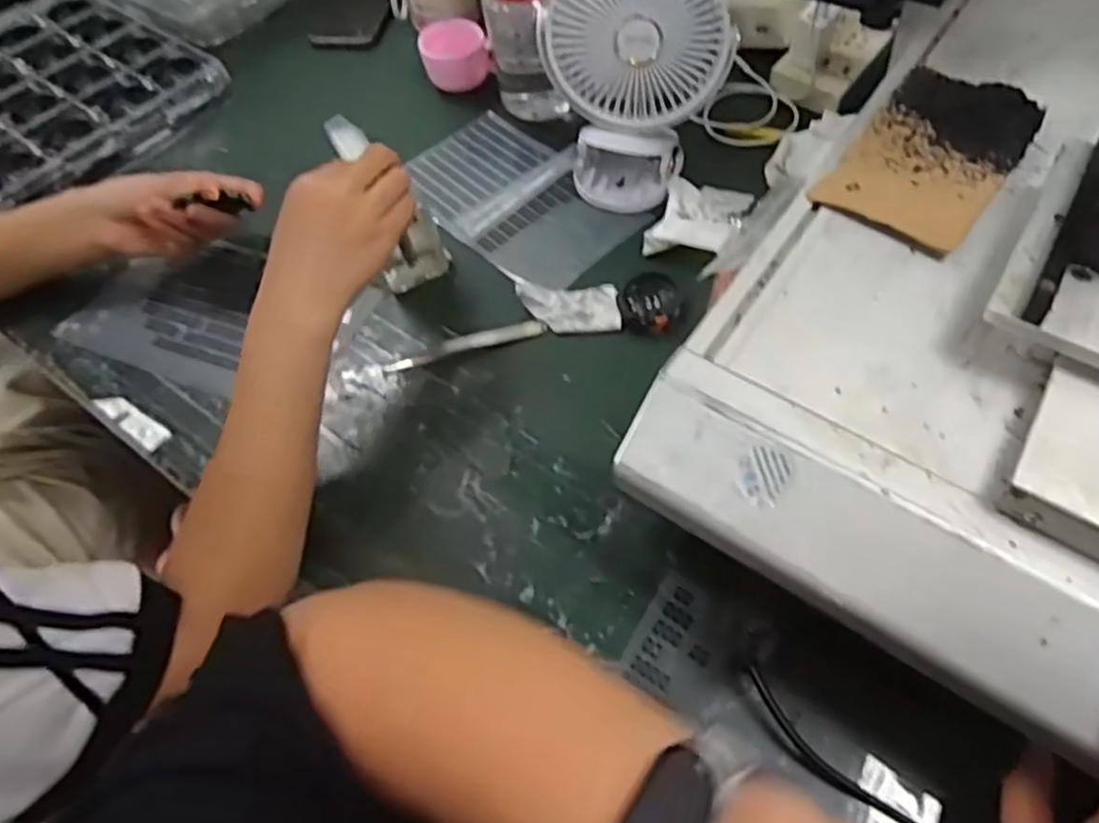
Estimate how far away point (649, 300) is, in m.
0.587
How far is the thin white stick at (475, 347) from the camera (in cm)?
58.8
